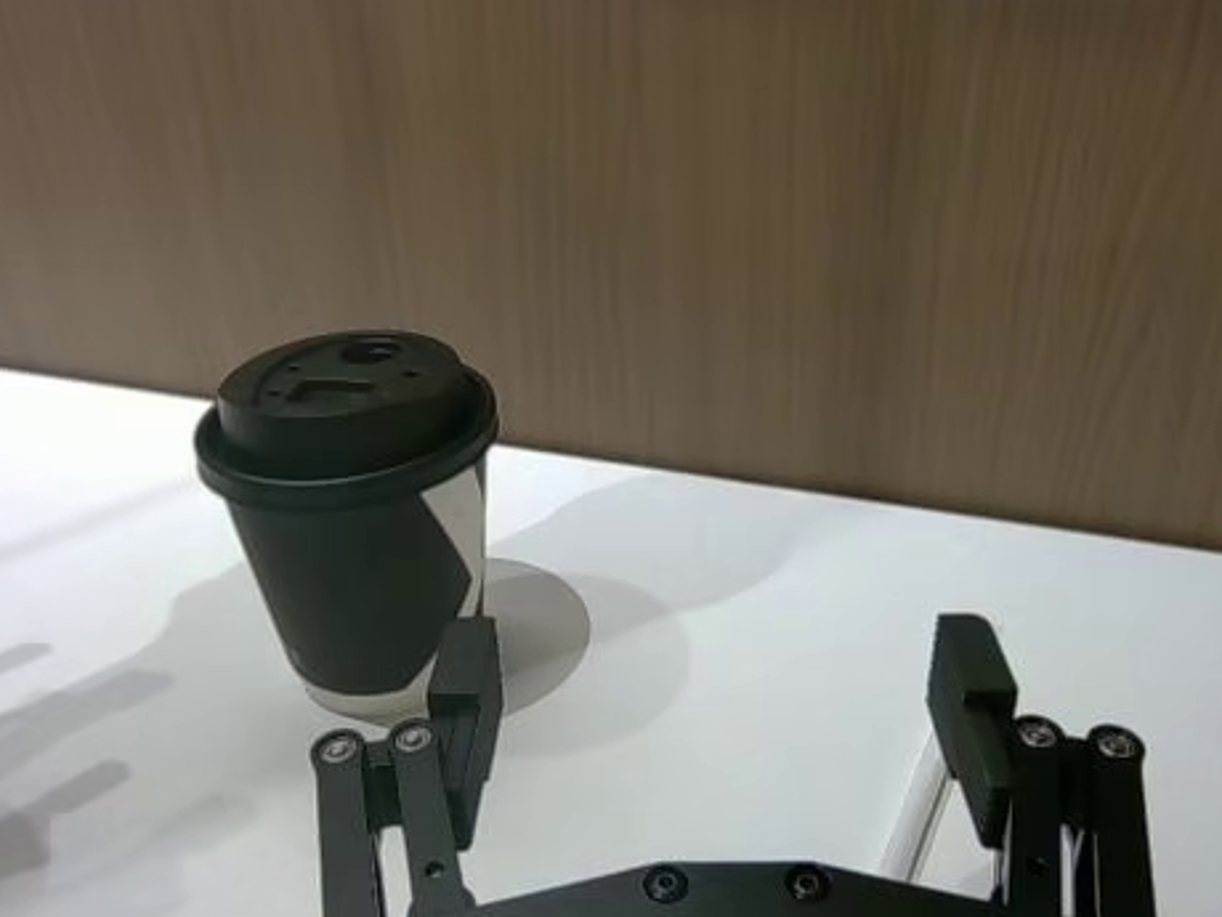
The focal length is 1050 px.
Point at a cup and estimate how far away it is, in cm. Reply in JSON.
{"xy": [357, 514], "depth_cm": 28.6}
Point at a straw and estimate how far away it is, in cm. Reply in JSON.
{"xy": [917, 809], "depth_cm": 29.8}
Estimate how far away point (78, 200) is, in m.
0.510
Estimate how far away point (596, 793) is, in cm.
30.4
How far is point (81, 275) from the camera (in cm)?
53.2
